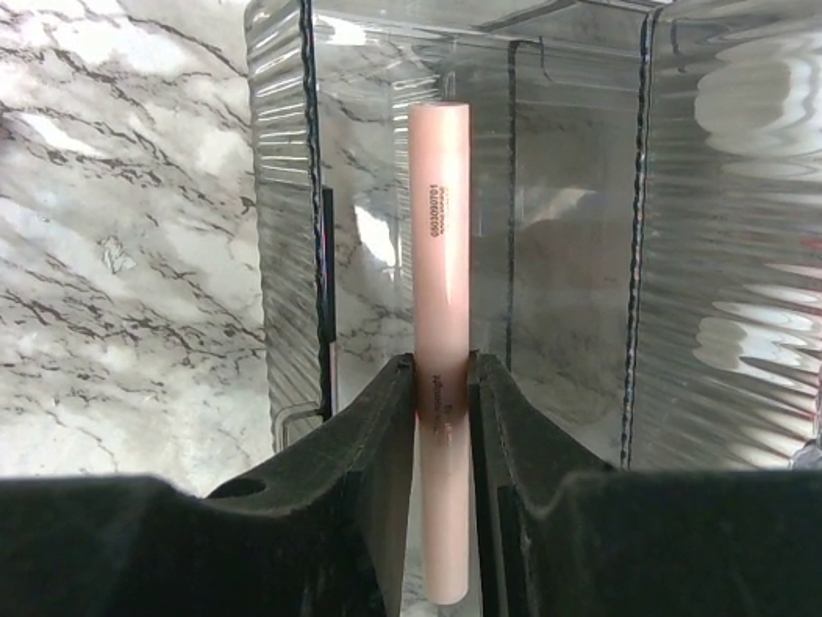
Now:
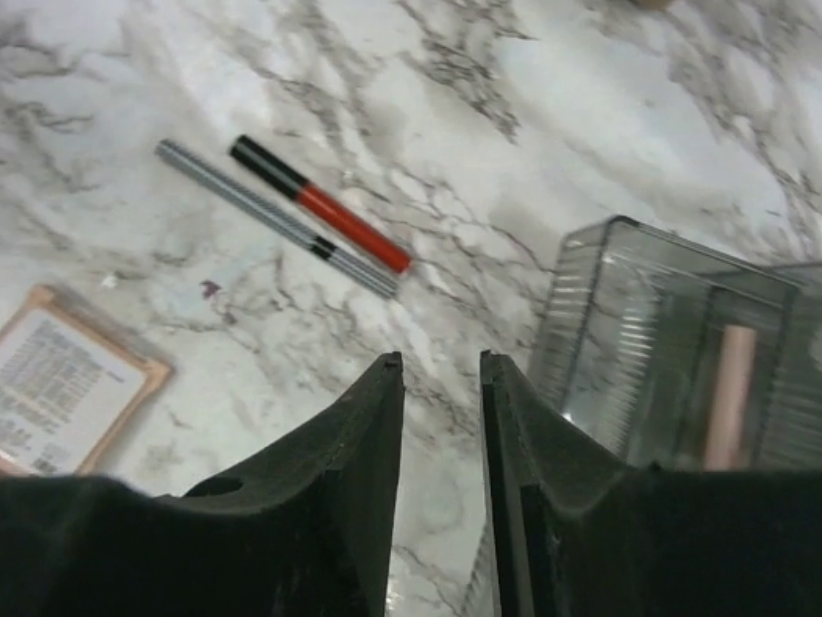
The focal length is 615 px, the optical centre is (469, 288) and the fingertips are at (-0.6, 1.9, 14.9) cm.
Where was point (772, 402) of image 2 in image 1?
[646, 209]
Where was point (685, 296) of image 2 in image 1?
[471, 66]
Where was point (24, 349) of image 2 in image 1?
out of view
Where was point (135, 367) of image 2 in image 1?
out of view
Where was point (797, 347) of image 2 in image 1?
[670, 114]
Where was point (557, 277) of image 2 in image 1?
[254, 79]
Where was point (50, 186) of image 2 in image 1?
out of view
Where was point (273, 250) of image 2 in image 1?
out of view
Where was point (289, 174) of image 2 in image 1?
out of view
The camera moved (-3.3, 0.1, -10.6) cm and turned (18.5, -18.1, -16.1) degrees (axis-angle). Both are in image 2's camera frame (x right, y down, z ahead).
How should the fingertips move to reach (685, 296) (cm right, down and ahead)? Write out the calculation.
In image 1: (471, 66)
Lens distortion: small, but there's too little parallax to triangulate reliably
Depth ≈ 34.1 cm
Right of the camera = (x - centre x) × depth / focal length = (685 - 469) × 34.1 / 615 = 12.0 cm
Down from the camera = (y - centre y) × depth / focal length = (296 - 288) × 34.1 / 615 = 0.4 cm
Offset = (right, down, depth) - fingertips = (12.0, 0.4, 34.1) - (-0.6, 1.9, 14.9) = (12.6, -1.5, 19.2) cm
Would closing now pinch that exact spot? no
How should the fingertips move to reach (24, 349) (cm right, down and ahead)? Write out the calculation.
In image 1: out of view, so can't triangulate
Depth ≈ 26.6 cm
Right of the camera ≈ -19.6 cm
Down from the camera ≈ 2.7 cm
Offset = (right, down, depth) - fingertips = (-19.6, 2.7, 26.6) - (-0.6, 1.9, 14.9) = (-19.0, 0.8, 11.7) cm
Would closing now pinch that exact spot? no
